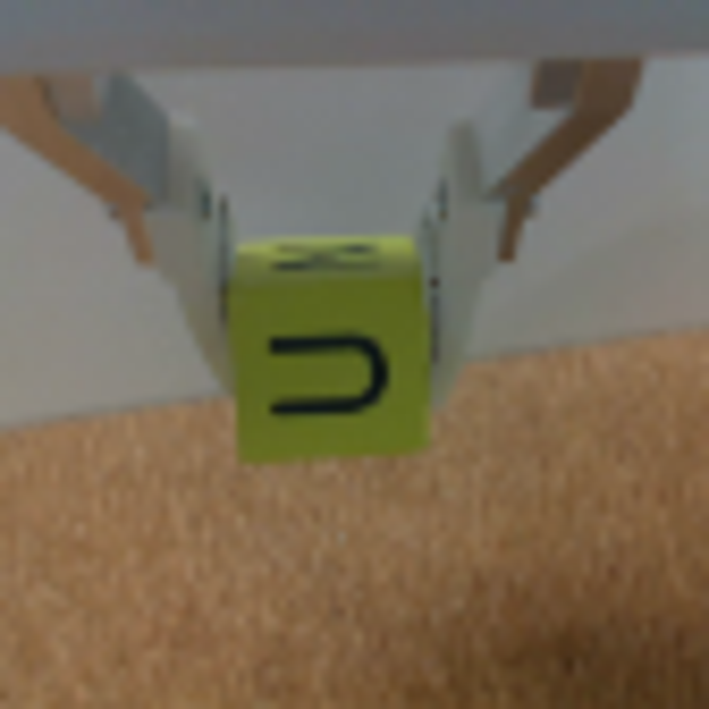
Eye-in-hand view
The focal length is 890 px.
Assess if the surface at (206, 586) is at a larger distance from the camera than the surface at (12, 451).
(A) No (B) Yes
A
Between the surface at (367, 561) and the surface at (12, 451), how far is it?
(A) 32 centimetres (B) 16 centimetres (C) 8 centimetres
B
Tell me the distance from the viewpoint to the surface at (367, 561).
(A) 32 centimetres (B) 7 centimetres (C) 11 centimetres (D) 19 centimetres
A
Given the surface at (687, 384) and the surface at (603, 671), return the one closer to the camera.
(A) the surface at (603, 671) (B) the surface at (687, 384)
A
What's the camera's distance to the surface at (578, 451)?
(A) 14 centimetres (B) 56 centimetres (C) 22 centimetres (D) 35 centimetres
D
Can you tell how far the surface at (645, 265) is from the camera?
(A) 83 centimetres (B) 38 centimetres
B
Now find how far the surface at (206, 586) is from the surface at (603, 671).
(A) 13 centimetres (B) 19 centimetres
A
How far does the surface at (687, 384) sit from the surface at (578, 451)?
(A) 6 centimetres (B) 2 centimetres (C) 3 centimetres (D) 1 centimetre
A
